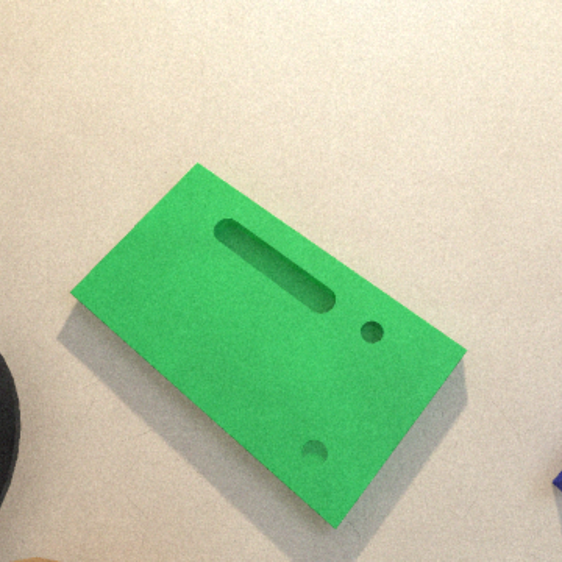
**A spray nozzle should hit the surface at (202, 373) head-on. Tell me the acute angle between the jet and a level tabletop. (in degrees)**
90

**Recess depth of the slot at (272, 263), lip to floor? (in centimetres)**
1.2

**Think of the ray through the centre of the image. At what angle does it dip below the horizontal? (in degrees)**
67

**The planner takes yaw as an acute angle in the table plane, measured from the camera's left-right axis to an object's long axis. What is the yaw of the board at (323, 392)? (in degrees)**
40

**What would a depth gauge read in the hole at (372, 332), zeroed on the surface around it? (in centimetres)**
0.9

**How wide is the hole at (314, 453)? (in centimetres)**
1.4

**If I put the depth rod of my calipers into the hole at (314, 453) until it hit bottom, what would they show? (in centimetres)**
0.3

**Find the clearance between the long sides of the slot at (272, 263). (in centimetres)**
1.8

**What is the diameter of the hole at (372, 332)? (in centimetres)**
1.4

